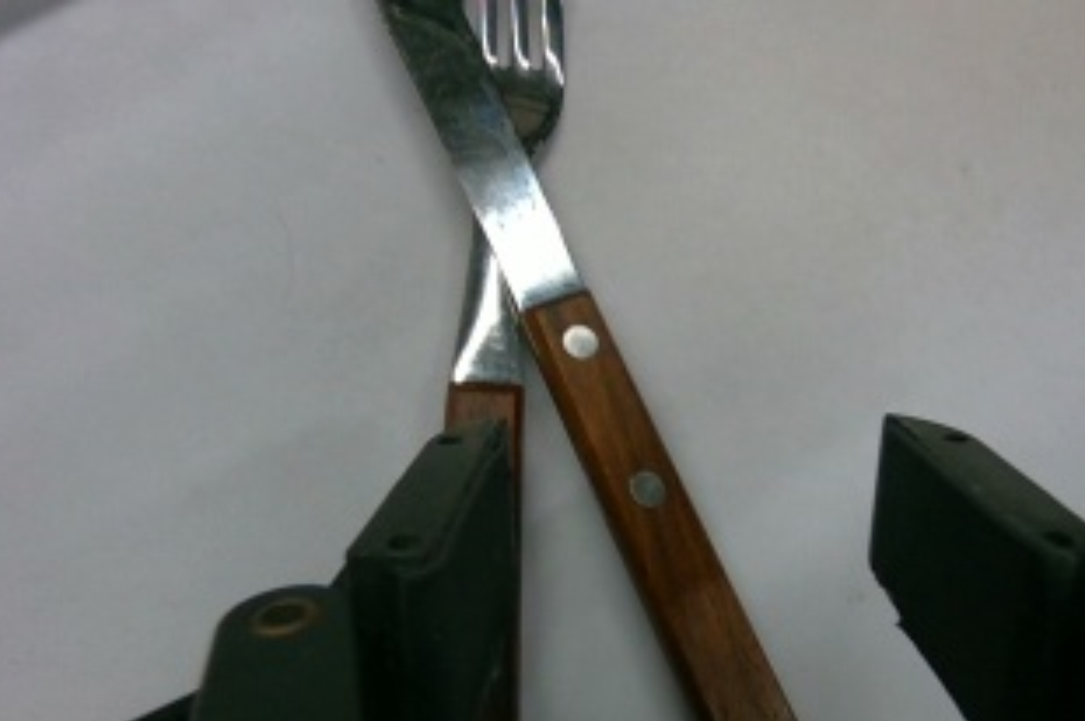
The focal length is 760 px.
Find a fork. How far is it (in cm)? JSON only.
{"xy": [491, 393], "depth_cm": 13.2}
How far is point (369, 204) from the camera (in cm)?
14.2
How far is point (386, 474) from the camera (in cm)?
13.3
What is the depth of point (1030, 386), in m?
0.149
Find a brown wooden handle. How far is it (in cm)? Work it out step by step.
Pixel: (715, 656)
Opposite edges: (638, 584), (711, 551)
Span in the image = √((711 - 638)² + (584 - 551)²) = 80 px
Physical span ≈ 1.3 cm
Depth = focal length × physical span / span in the image = 760 × 1.3 / 80 = 12.3 cm
